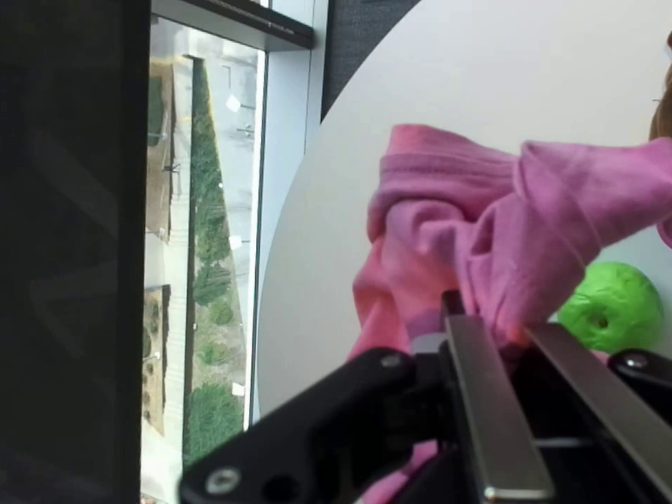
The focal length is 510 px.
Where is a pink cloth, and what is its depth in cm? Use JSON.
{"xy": [480, 242], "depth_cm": 14.8}
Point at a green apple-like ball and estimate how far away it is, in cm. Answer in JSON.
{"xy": [610, 313], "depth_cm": 38.5}
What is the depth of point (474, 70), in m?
0.491
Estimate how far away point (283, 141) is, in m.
1.650
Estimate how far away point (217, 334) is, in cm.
194.7
